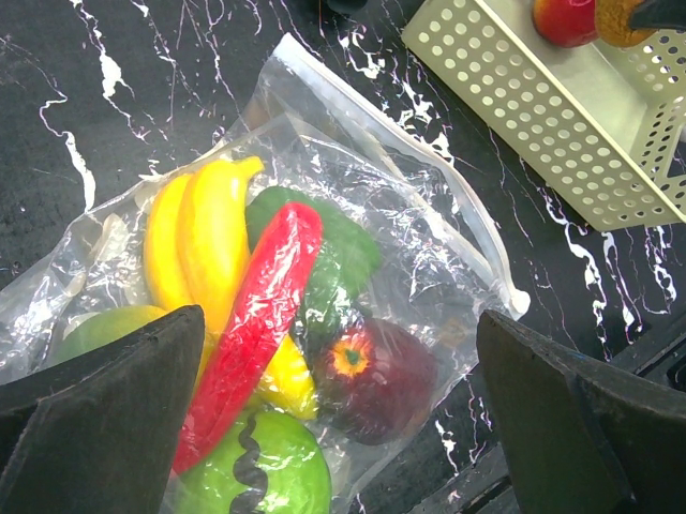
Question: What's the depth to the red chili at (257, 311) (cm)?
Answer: 22.1

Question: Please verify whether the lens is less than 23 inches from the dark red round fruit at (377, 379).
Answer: yes

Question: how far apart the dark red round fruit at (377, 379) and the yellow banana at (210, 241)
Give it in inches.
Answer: 4.5

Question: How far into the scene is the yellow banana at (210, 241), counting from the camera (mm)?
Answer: 233

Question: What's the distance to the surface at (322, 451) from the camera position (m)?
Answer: 0.254

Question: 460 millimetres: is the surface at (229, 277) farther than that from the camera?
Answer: no

